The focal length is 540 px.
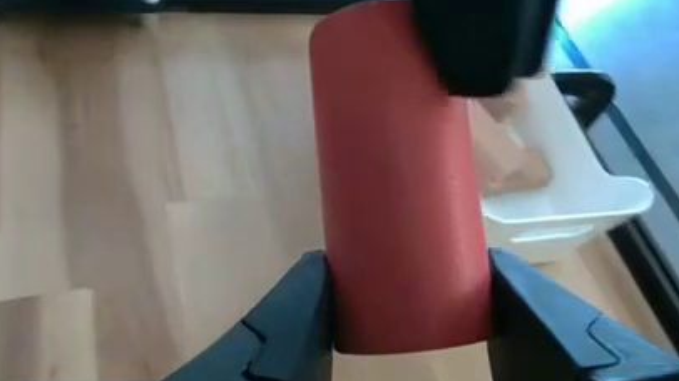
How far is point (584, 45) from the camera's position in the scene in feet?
7.28

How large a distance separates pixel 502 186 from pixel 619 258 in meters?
0.11

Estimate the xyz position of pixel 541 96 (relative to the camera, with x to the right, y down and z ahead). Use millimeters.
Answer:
(158, -74, 419)

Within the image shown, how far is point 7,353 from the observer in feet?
0.88

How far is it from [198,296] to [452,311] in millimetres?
245

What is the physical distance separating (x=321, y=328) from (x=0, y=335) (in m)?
0.25

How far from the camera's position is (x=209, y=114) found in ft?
1.25

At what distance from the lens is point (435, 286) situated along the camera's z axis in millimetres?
88

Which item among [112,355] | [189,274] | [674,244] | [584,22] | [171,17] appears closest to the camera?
[112,355]

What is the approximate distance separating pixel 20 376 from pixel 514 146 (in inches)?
13.69

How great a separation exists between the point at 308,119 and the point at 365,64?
31.2 cm

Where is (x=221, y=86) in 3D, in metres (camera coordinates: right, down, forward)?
(-0.086, -0.077, 0.399)

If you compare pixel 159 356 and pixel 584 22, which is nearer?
pixel 159 356

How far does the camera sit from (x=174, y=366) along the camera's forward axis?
285 mm

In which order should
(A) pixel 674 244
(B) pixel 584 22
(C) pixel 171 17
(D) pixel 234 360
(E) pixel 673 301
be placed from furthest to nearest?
(B) pixel 584 22 > (A) pixel 674 244 > (C) pixel 171 17 > (E) pixel 673 301 > (D) pixel 234 360

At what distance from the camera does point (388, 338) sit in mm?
88

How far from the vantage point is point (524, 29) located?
3.34 inches

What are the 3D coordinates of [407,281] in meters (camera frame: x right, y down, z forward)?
(0.011, 0.015, 0.088)

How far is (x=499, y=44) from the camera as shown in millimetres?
86

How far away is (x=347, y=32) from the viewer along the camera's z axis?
9.5cm

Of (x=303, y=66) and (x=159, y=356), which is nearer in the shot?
(x=159, y=356)

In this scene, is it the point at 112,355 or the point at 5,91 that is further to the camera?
the point at 5,91

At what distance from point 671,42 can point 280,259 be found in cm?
271.3
